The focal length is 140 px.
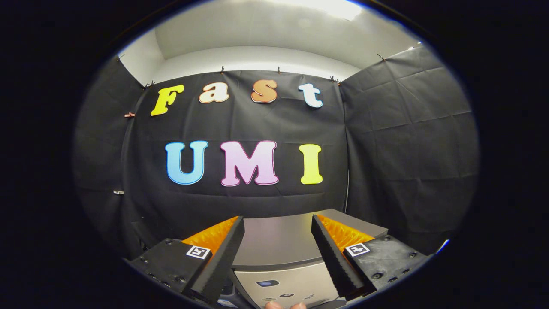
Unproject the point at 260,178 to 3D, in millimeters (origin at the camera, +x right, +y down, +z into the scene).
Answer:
(-113, 130, 854)

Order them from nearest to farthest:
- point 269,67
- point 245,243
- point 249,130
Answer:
point 245,243 → point 249,130 → point 269,67

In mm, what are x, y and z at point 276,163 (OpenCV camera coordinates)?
(-16, 21, 888)

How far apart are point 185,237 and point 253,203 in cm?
61.5

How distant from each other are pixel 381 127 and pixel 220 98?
3.772ft

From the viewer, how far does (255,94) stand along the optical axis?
37.87 inches

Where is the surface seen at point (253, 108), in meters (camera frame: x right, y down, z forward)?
(-0.179, -0.429, 0.938)

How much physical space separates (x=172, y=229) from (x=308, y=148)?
120.7 cm

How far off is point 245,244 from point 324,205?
74.0 centimetres

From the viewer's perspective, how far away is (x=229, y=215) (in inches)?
30.85

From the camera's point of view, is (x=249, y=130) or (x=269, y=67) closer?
(x=249, y=130)

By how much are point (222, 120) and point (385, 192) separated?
1.18m

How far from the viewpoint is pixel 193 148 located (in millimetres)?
798

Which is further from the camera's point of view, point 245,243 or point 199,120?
point 199,120

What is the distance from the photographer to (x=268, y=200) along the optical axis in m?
0.84

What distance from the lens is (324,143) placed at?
95.9 centimetres

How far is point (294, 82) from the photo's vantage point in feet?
3.41

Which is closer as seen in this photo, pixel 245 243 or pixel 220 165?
pixel 245 243

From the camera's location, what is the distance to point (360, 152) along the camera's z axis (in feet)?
2.85

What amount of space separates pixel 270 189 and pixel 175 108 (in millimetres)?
1017

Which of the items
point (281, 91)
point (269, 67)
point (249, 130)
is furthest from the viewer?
point (269, 67)

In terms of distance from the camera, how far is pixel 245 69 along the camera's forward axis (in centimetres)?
101.4

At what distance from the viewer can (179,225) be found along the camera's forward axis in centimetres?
69.1
